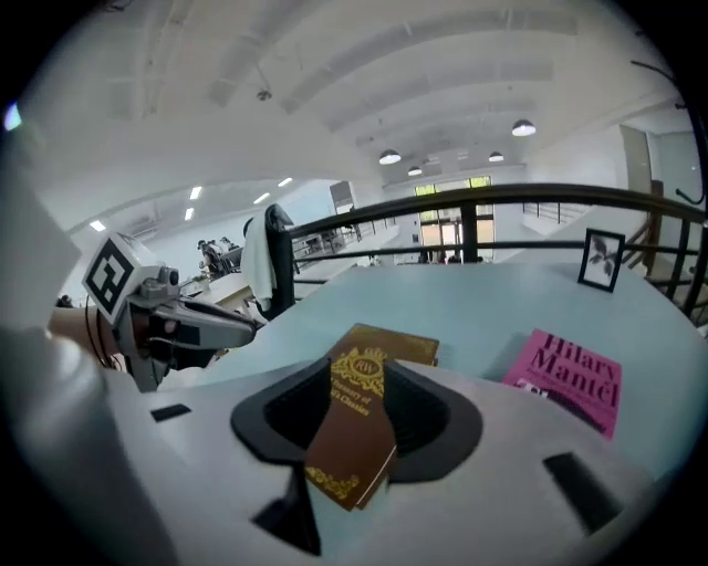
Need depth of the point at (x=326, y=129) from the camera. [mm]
3614 mm
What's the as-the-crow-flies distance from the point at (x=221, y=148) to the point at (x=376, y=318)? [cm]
391.9 cm
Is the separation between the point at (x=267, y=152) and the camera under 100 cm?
no
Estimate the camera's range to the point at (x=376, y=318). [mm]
392 mm
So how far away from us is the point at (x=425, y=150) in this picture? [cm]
483.7 cm
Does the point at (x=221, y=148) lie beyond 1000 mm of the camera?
yes
